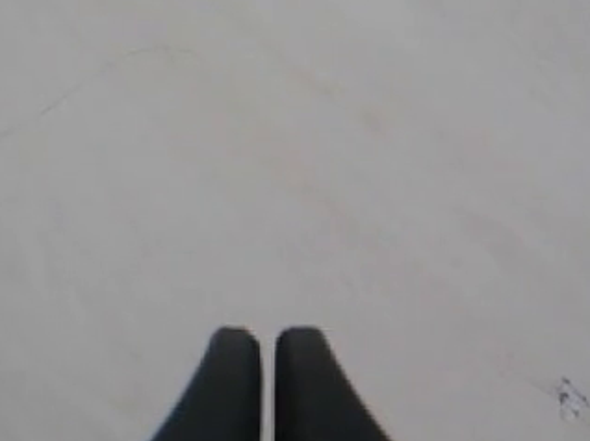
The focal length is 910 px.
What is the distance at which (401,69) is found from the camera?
35.4 centimetres

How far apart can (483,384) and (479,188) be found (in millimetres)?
71

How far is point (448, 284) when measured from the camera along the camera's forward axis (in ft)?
1.070

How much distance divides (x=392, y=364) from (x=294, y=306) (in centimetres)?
3.8

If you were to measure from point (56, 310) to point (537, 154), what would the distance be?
0.184 meters

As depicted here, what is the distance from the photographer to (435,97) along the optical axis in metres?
0.351

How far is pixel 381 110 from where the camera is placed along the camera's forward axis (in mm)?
347

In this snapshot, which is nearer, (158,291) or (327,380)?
(327,380)

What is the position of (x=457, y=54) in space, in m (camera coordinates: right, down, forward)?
(0.064, -0.066, 0.358)

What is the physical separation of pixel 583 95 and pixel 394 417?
0.147m

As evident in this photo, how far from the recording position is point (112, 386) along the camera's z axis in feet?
1.007

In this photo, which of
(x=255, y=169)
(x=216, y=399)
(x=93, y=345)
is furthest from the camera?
(x=255, y=169)

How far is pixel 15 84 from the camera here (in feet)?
1.113

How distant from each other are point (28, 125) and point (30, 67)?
2.4 cm

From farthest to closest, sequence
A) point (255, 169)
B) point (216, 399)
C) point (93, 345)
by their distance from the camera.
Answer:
point (255, 169) > point (93, 345) > point (216, 399)

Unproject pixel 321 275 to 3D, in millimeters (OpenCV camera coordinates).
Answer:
(9, 19, 324)

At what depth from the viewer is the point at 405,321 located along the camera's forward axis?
0.321 metres

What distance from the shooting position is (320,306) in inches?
12.61

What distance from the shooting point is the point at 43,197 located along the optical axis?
1.069 ft

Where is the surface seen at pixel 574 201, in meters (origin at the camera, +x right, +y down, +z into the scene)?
(0.103, -0.007, 0.341)

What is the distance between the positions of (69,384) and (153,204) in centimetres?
6.7

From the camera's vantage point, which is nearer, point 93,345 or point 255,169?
point 93,345

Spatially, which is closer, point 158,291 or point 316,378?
point 316,378
